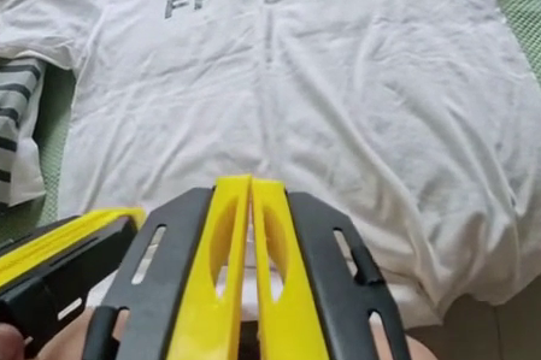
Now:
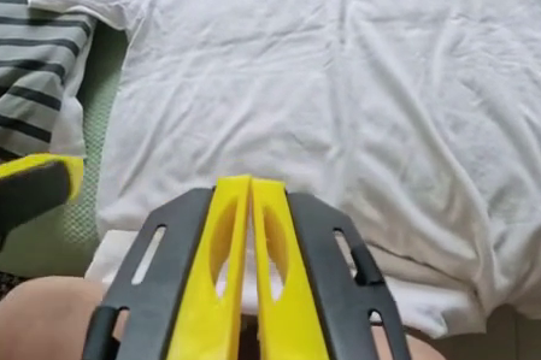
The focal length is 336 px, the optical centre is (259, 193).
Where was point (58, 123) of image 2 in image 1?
[16, 163]
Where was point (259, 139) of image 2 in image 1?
[196, 161]
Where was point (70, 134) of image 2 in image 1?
[28, 173]
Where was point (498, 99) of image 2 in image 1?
[421, 96]
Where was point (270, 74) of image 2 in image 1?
[204, 98]
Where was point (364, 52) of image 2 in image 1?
[289, 67]
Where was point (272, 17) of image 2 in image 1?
[205, 43]
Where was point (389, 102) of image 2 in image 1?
[313, 113]
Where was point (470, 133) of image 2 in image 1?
[394, 132]
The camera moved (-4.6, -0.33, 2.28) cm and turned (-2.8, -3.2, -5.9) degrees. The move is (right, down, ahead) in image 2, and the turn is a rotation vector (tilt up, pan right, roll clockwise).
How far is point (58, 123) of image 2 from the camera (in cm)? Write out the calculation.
Match in image 1: (16, 163)
Lens distortion: too large to triangulate
Estimated depth ~ 38.5 cm
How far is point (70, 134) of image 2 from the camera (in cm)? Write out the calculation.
Match in image 1: (28, 173)
Lens distortion: too large to triangulate
Estimated depth ~ 40.3 cm
